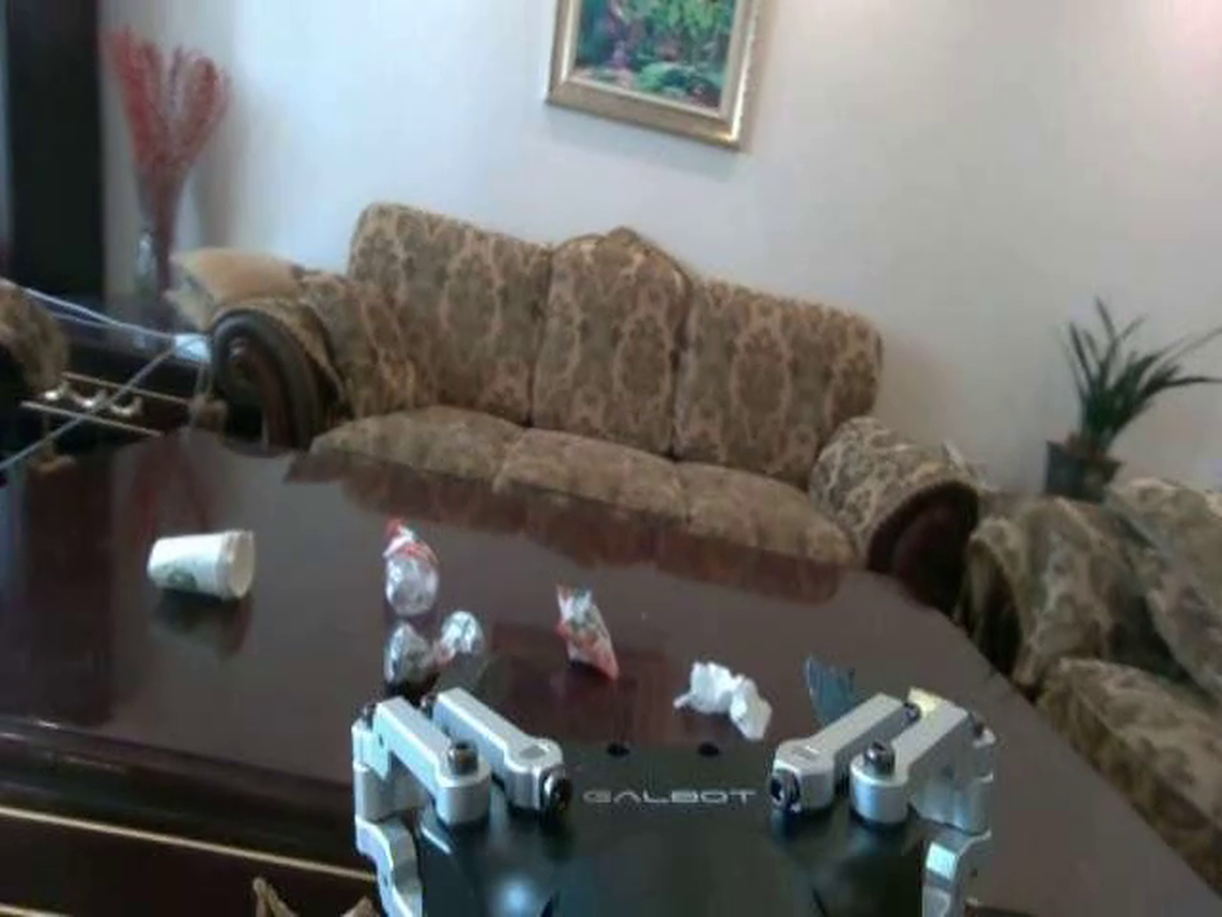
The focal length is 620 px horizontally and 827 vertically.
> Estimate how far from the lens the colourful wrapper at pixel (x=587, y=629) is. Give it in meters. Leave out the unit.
0.880
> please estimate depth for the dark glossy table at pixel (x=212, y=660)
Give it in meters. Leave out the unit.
0.740
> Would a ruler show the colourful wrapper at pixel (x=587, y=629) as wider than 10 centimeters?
no
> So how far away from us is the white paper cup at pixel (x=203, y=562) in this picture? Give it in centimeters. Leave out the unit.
82.4
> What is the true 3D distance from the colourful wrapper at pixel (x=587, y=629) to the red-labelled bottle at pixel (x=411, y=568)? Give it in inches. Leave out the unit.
10.8
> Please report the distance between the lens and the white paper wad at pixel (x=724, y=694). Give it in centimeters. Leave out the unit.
84.6
